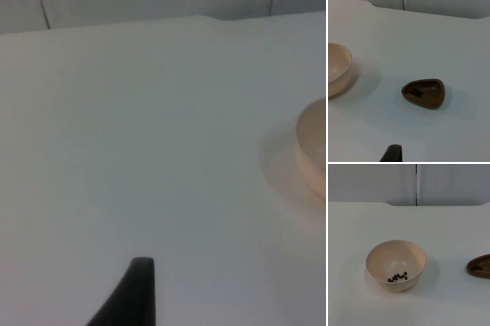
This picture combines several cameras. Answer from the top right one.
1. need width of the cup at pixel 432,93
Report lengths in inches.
3.6 inches wide.
